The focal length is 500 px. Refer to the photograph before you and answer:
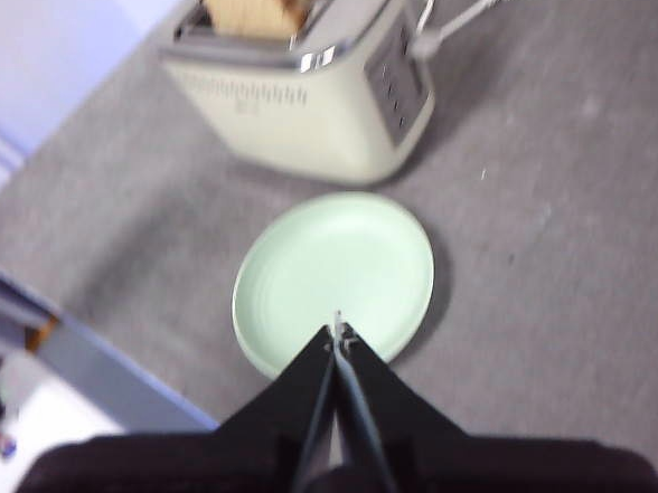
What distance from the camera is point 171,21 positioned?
511 mm

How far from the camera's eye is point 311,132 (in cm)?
47.3

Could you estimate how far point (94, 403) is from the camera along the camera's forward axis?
0.53 metres

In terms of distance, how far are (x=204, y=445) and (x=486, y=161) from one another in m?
0.49

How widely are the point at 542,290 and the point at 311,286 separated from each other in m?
0.21

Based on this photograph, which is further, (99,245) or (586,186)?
(99,245)

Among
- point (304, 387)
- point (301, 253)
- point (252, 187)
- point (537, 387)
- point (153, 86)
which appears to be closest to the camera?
point (304, 387)

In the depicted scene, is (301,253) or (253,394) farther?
(301,253)

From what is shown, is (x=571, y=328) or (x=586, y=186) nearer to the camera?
(x=571, y=328)

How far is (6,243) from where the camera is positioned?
72.0 centimetres

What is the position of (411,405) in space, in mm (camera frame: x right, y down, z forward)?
(15, 28, 90)

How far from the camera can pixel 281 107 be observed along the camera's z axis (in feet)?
1.50

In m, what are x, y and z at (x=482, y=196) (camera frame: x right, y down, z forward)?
(0.149, -0.049, 0.485)

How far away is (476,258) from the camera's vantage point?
0.45 meters

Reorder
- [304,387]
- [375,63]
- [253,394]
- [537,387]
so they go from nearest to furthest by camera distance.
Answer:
[304,387], [537,387], [375,63], [253,394]

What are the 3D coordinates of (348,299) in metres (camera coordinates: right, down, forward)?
(0.018, 0.050, 0.474)

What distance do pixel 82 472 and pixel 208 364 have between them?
465mm

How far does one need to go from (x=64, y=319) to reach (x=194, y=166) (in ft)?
0.80

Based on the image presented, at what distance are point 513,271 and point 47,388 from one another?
499mm

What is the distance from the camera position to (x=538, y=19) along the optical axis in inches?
23.05

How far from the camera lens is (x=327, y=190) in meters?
0.56

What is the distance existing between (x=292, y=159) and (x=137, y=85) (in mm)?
427

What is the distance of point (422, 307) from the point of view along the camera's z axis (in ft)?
1.38
